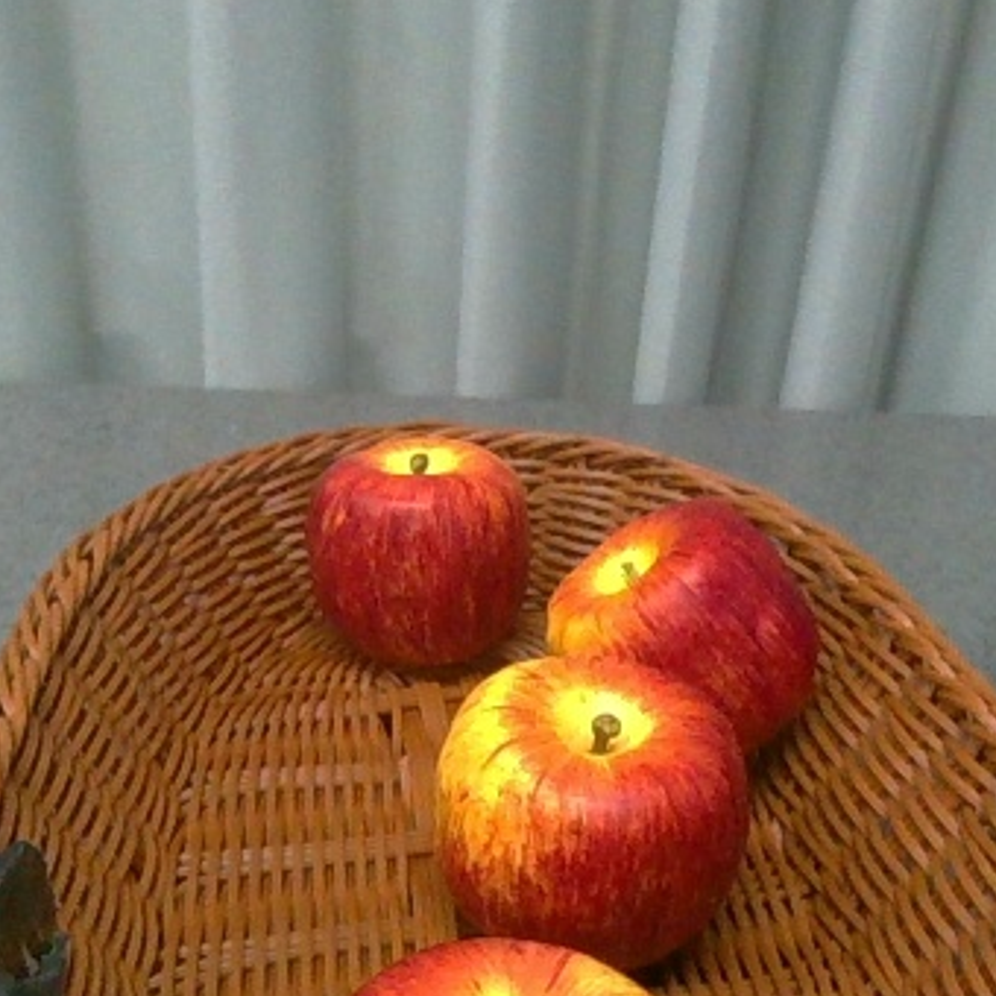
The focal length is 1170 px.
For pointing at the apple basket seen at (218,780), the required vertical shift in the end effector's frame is down.
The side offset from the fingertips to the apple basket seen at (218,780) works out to 0.06 m left.
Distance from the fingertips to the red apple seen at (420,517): 0.24 m.
